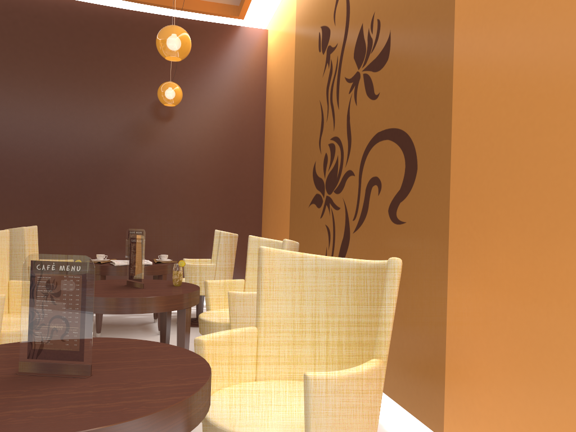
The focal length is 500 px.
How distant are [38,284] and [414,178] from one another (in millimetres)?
2003

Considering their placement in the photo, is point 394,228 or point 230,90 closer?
point 394,228

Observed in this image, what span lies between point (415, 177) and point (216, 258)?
3.44m

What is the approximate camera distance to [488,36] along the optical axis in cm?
218

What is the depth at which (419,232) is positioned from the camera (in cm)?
270

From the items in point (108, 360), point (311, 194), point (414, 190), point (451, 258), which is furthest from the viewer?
point (311, 194)

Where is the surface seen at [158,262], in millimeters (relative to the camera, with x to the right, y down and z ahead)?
(-1295, 469, 4981)

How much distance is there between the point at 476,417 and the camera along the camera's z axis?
7.11 ft

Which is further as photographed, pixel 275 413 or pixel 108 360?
pixel 275 413

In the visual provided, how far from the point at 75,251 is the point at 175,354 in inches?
200

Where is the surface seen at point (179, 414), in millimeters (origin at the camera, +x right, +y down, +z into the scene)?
(-264, 483, 1216)

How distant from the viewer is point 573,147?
171cm

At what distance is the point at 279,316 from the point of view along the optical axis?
7.00ft

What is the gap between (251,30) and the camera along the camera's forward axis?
687 centimetres

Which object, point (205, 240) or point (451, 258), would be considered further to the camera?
point (205, 240)

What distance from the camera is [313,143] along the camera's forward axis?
15.3ft

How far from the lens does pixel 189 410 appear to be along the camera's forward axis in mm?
1257

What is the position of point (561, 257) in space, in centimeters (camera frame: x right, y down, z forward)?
(95, 15, 174)

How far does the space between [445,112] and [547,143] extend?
728 millimetres

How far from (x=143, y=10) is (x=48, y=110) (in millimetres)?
1845

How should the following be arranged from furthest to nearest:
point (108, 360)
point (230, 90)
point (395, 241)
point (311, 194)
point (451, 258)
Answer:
point (230, 90), point (311, 194), point (395, 241), point (451, 258), point (108, 360)

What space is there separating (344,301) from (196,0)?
5.66m

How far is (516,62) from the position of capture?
200 centimetres
